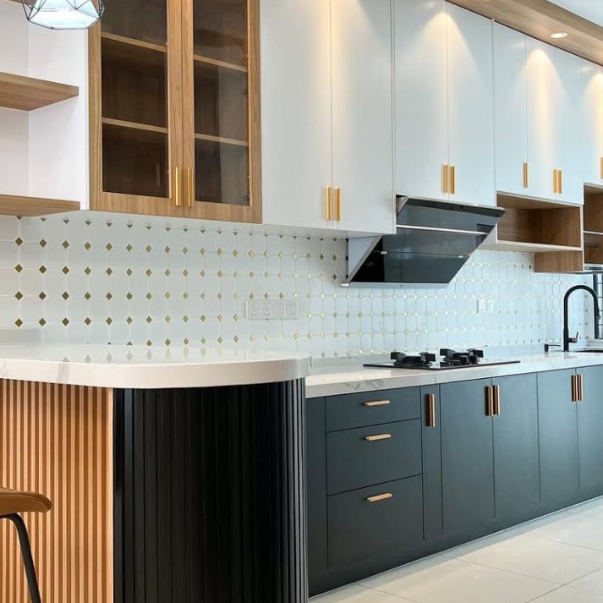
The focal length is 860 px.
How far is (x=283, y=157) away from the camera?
3373mm

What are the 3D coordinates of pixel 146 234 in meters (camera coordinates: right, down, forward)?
(-0.61, -0.26, 3.36)

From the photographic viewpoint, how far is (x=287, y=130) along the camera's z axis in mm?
3388

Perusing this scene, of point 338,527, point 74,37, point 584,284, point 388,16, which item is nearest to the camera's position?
point 74,37

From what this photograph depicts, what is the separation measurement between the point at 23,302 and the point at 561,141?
11.1 ft

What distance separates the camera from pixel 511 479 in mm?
4143

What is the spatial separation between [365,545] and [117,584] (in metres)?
1.69

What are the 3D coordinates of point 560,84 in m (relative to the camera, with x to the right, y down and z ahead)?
(1.50, -1.26, 5.06)

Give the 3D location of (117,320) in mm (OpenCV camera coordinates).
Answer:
(-699, 71, 3250)

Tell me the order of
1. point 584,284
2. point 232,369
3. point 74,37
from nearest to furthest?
1. point 232,369
2. point 74,37
3. point 584,284

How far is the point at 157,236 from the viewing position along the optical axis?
3395 millimetres

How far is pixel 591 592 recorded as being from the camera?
3.37 m

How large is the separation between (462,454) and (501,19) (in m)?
2.29

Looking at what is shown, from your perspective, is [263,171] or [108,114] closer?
[108,114]

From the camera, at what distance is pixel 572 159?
5.17 metres

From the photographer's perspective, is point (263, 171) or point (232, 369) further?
point (263, 171)

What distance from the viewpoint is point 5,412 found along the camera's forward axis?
2.26 metres

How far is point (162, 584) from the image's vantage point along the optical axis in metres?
1.87

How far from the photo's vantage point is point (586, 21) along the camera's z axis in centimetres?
488

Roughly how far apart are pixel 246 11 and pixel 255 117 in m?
0.40

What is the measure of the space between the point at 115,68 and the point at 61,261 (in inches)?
29.0

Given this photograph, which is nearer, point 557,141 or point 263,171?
point 263,171

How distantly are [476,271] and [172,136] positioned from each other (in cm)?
257
